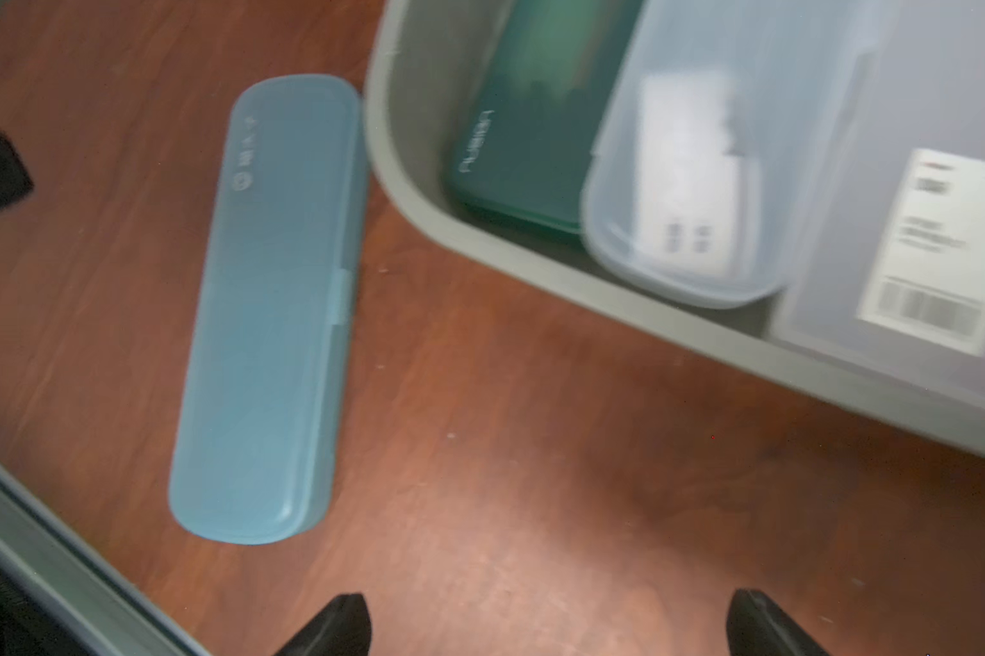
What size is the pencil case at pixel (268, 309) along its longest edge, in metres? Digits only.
0.222

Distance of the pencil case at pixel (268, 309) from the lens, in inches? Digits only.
8.2

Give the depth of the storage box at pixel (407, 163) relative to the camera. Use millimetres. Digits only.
163

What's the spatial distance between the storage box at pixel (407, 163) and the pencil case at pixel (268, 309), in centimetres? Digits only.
10.5

